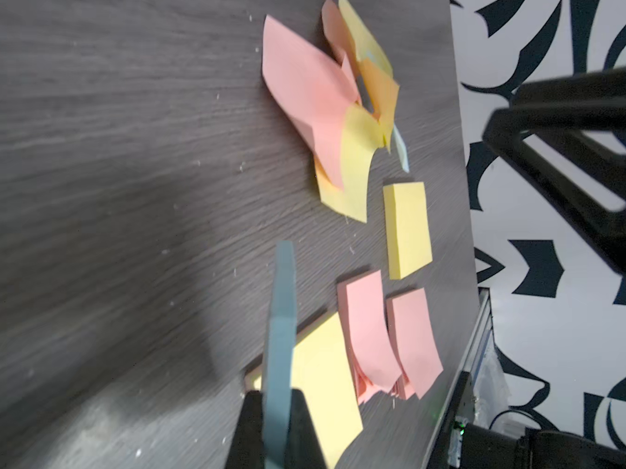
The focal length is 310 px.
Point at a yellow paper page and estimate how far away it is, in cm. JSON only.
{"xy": [410, 252], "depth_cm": 28.5}
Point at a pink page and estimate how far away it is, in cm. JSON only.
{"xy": [413, 341], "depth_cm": 28.1}
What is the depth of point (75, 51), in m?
0.099
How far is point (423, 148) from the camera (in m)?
0.346
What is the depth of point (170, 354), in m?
0.121
